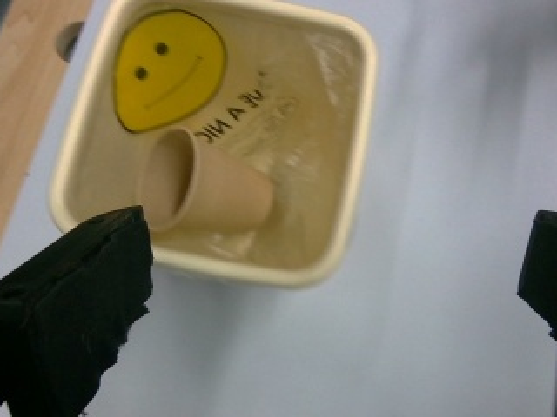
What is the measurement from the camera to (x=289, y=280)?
189 mm

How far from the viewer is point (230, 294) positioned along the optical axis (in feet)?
1.085

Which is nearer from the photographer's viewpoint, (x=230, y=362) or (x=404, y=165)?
(x=230, y=362)

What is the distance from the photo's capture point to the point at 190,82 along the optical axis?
269mm

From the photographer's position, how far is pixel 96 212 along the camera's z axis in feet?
0.751

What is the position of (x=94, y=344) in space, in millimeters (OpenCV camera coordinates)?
(-33, 25, 70)

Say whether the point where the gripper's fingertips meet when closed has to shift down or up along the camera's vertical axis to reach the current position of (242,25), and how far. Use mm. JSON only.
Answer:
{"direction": "up", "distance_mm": 120}

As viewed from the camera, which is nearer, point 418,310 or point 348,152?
point 348,152

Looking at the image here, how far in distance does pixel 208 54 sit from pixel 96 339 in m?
0.228

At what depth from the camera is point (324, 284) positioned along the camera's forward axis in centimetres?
32.9

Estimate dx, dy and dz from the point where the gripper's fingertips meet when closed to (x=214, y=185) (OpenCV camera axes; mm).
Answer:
(-58, -22, 138)

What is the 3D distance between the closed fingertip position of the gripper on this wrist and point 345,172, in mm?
95

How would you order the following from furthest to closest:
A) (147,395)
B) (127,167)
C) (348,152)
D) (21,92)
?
(21,92) → (147,395) → (127,167) → (348,152)

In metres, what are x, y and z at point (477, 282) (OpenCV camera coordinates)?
(0.177, 0.065, 0.323)

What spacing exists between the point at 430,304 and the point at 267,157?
0.190 m

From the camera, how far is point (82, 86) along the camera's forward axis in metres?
0.214

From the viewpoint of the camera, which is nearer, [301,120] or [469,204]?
[301,120]

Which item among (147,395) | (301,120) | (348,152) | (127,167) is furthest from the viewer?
(147,395)

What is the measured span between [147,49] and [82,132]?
72mm

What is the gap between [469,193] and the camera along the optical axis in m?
0.340

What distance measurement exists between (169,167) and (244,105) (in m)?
0.073

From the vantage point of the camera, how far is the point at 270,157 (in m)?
0.310

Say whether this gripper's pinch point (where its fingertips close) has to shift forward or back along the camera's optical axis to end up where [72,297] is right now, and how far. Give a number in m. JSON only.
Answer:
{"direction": "back", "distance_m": 0.046}

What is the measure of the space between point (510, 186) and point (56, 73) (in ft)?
1.548

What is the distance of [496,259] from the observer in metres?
0.327

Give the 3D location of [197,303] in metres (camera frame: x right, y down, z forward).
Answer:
(-0.070, 0.082, 0.331)

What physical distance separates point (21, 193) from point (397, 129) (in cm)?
36.0
